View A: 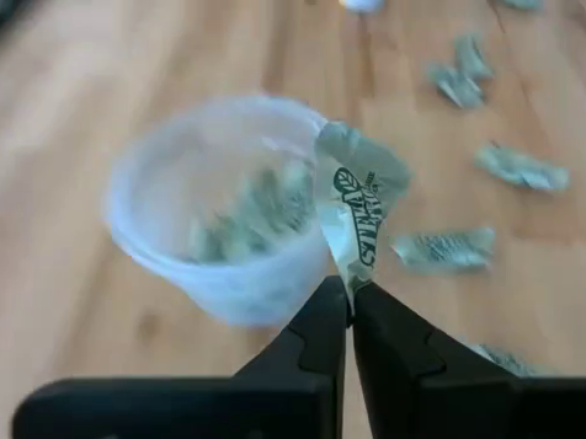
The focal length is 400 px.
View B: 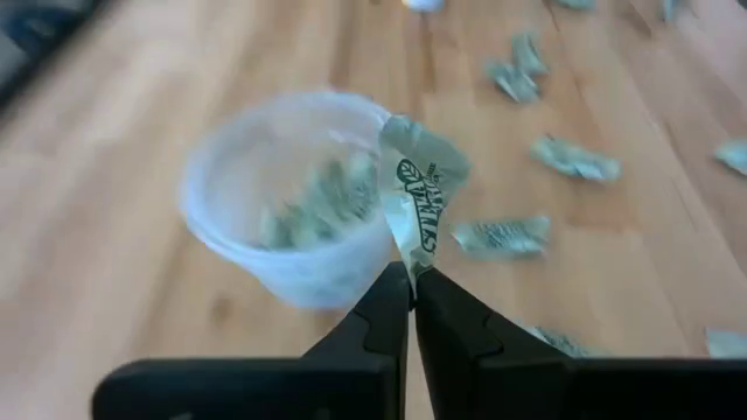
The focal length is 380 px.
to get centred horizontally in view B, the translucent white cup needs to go right.
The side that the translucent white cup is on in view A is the left.
